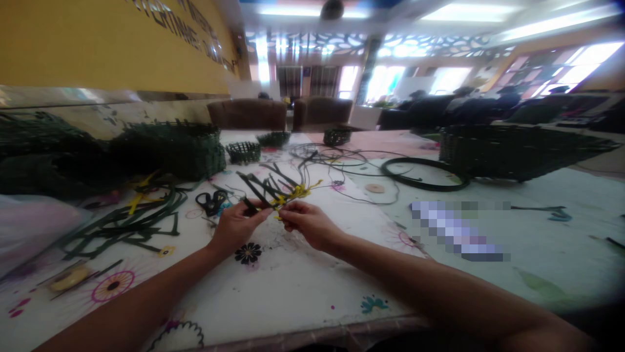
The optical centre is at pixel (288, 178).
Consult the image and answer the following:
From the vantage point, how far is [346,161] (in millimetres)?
678

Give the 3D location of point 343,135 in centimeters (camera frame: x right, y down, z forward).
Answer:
(31.7, -33.2, 87.9)

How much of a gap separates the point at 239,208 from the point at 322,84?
6330 mm

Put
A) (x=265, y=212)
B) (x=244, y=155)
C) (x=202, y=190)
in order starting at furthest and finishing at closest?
(x=244, y=155), (x=202, y=190), (x=265, y=212)

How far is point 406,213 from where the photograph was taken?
391 mm

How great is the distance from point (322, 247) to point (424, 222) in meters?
0.330

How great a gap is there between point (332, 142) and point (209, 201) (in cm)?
75.6

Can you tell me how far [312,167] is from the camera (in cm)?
61.5

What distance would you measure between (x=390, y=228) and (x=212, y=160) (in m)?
0.569

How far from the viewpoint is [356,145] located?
2.918 ft

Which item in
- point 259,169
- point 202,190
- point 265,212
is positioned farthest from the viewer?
point 259,169

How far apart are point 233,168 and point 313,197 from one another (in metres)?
0.392

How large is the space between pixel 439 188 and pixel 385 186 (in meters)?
0.170

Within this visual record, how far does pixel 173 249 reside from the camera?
306 millimetres

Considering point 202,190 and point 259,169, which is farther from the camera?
point 259,169

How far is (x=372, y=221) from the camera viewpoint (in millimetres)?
361

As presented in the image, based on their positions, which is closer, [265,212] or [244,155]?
[265,212]

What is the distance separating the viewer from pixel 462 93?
2.796 m

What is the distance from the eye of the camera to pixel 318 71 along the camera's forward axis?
173.63 inches

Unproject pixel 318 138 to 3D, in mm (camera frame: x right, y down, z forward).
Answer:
(199, -359, 1018)

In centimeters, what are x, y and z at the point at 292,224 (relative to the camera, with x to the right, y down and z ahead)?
(0.6, 11.1, 28.2)

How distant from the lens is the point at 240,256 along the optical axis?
0.946 feet

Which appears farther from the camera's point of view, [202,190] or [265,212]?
[202,190]
